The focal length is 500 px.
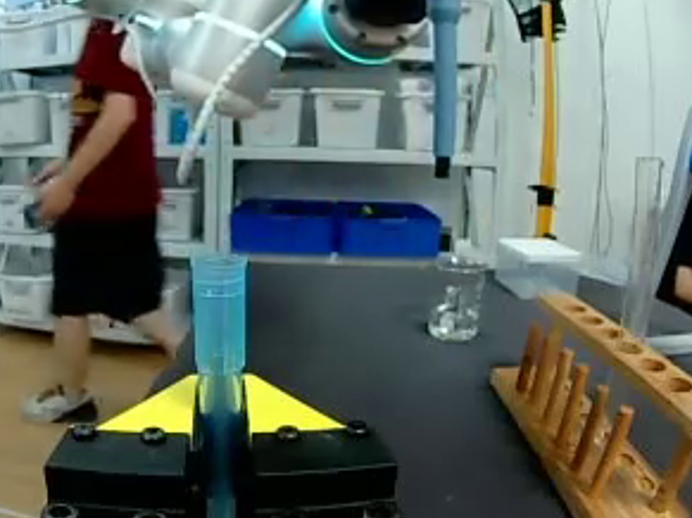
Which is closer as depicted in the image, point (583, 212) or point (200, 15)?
point (200, 15)

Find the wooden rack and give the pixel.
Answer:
(612, 431)

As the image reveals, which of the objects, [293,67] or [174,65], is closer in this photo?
[174,65]

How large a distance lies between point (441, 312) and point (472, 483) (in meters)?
0.269

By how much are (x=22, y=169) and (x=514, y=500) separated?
2.857 m

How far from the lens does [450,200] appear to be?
2573 millimetres

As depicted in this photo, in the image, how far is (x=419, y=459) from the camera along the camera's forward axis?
13.05 inches

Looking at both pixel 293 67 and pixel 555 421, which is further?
pixel 293 67

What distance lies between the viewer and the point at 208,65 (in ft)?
1.397

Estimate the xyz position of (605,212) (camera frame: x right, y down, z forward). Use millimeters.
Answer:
(1505, -211, 2601)

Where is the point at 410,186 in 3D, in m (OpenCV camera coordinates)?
(0.335, -0.363, 2.558)

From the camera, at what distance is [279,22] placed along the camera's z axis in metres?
0.396

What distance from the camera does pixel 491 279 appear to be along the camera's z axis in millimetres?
826

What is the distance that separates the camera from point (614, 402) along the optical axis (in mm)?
397

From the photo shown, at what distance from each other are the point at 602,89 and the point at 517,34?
0.609 metres

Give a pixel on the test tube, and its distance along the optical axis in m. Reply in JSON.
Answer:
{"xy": [217, 321], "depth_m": 0.099}

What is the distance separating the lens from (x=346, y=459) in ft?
0.273

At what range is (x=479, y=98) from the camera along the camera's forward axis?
228.5 cm

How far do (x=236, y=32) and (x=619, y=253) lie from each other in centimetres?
282.9
